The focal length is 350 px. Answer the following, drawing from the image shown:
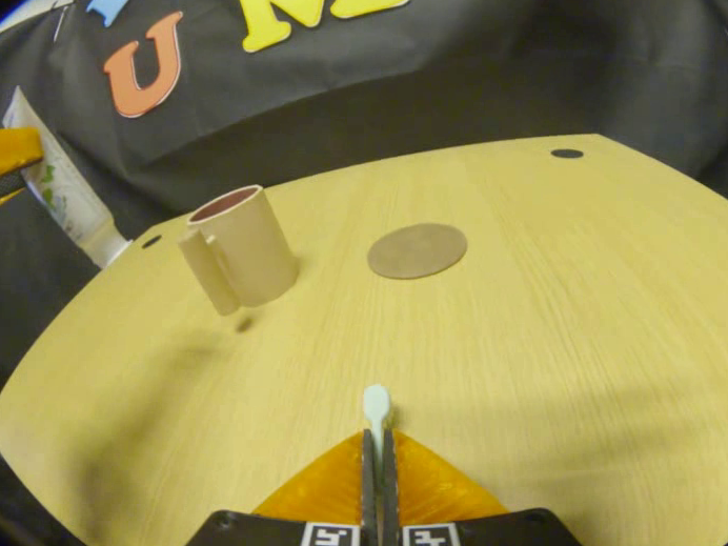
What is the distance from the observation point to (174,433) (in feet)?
0.663

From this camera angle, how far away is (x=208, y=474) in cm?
16.5

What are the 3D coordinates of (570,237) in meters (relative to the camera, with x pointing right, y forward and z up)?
(0.196, 0.276, 0.041)

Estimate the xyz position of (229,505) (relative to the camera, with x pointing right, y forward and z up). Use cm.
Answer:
(-8.3, 14.2, -15.4)

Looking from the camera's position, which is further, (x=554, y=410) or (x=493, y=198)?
(x=493, y=198)

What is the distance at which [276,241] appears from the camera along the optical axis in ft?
1.015

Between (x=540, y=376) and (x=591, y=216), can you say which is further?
(x=591, y=216)

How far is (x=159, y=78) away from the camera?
1.947 ft

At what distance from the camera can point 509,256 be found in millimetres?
279

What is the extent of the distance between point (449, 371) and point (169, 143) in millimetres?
853

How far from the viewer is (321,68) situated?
0.546 meters

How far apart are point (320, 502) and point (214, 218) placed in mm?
246

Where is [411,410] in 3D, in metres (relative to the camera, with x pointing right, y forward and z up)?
(0.027, 0.178, -0.090)

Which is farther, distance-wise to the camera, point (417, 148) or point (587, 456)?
point (417, 148)

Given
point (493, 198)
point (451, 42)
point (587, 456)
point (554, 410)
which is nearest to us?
point (587, 456)

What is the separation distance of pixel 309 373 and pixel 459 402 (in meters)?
0.106

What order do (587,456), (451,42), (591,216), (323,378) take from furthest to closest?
1. (451,42)
2. (591,216)
3. (323,378)
4. (587,456)

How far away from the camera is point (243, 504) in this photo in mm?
142

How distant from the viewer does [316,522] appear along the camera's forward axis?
7.3 centimetres

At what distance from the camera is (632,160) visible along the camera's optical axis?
0.384m

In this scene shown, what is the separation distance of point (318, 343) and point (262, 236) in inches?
4.78

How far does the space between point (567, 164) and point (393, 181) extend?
28.1 centimetres

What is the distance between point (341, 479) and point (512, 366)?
130 millimetres
